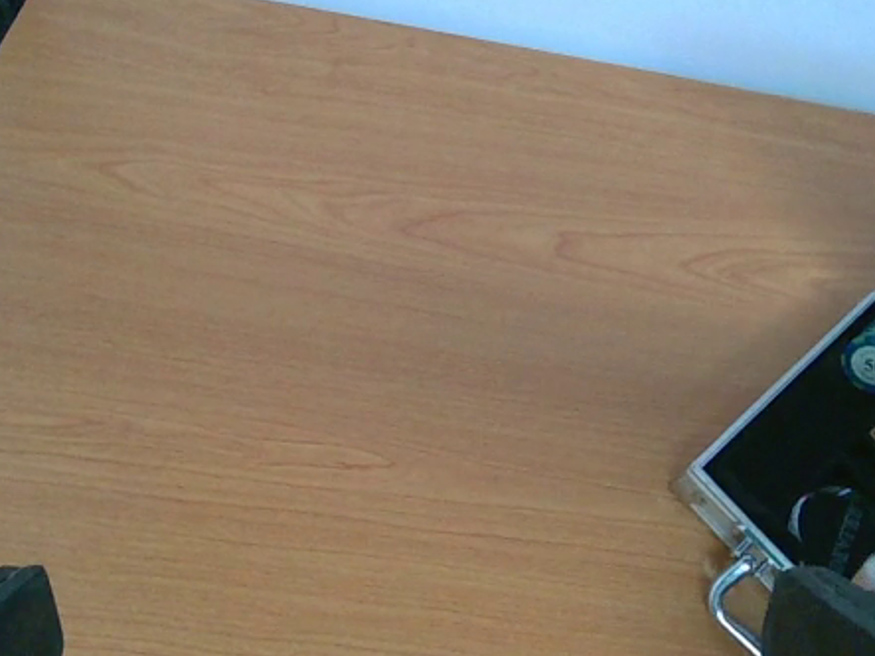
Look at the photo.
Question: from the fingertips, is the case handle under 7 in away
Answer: no

